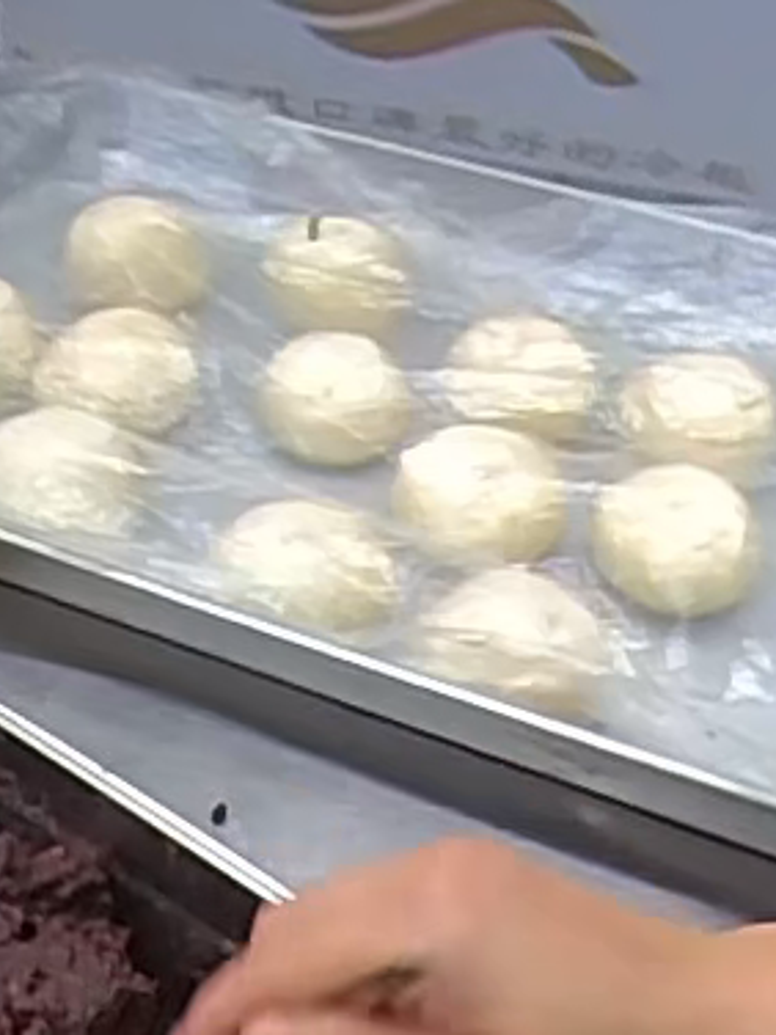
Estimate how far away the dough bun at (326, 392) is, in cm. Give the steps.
Opposite edges: (257, 399), (414, 399)
True span ≈ 7.7 cm
Apparent span = 414 − 257 = 157 px
Focal length ≈ 1560 px
Depth = focal length × true span / apparent span = 1560 × 7.7 / 157 = 76.5 cm
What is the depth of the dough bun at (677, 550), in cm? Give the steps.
Opposite edges: (592, 540), (761, 540)
True span ≈ 7.5 cm
Apparent span = 761 − 592 = 169 px
Depth = focal length × true span / apparent span = 1560 × 7.5 / 169 = 69.2 cm
